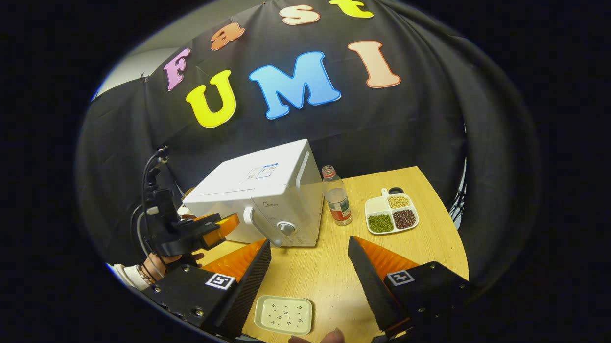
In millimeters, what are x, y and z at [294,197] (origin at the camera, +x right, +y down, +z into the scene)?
(-22, 61, 321)

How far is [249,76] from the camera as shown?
0.571m

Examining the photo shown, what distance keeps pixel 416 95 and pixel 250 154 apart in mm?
783

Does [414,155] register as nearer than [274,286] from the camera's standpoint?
No

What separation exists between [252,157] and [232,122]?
0.334 metres

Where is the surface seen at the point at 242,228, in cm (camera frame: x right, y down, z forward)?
(-17.4, 17.7, 38.1)

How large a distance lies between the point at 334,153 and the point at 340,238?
1.471ft

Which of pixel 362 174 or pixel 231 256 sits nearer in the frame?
pixel 231 256

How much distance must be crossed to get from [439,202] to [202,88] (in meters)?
1.174

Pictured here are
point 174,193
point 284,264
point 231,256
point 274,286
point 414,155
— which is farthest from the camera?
point 174,193

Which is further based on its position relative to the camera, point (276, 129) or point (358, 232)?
point (276, 129)

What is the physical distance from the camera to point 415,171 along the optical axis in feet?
1.682

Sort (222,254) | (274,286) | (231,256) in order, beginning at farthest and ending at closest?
(222,254) > (274,286) > (231,256)

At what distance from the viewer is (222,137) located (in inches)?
28.99

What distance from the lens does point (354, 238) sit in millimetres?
133

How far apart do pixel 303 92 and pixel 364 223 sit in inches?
24.46

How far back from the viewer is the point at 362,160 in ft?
2.319

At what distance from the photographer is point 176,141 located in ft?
2.358

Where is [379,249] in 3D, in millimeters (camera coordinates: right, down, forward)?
(62, 74, 105)

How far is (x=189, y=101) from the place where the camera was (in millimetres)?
612

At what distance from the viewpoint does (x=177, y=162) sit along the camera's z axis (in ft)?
2.576

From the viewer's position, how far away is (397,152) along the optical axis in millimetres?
656

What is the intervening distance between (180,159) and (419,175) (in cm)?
129.2
